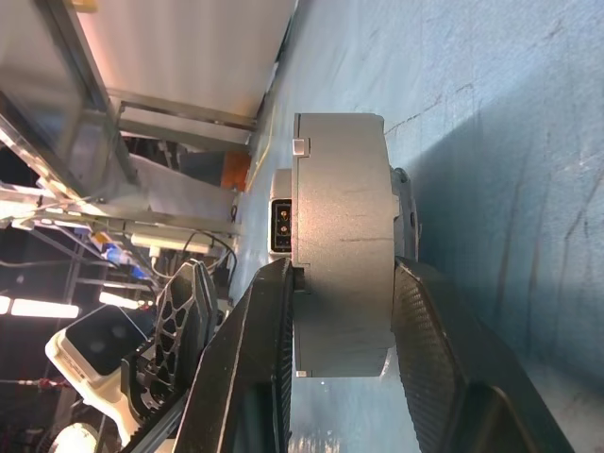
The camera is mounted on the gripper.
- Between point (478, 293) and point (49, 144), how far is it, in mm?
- I get 764 millimeters.
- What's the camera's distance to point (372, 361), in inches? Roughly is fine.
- Roughly 4 inches.
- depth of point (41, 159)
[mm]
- Point (41, 159) sits about 647 millimeters away.
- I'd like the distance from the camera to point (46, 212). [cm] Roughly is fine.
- Close to 82 centimeters.
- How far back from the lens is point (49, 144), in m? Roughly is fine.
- About 0.67 meters.
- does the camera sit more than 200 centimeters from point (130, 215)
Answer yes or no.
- no
